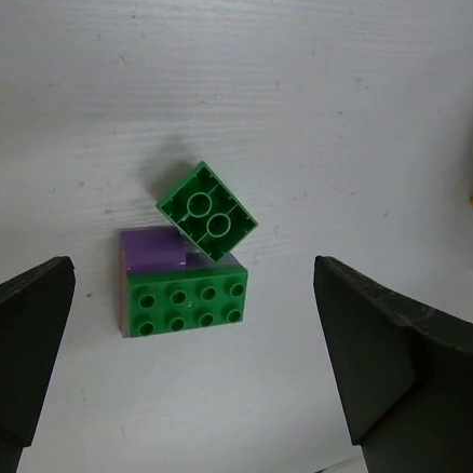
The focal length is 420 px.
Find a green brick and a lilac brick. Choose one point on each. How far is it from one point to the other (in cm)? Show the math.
Green brick: pixel (210, 216), depth ≈ 21.2 cm
Lilac brick: pixel (152, 251), depth ≈ 21.8 cm
Gap across the image ≈ 3.4 cm
Depth gap = 21.8 − 21.2 = 0.6 cm
Total distance = √(gap across the image² + depth gap²) = √(3.4² + 0.6²) = 3.5 cm
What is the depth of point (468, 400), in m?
0.061
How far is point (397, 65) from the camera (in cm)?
24.3
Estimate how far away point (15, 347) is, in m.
0.106
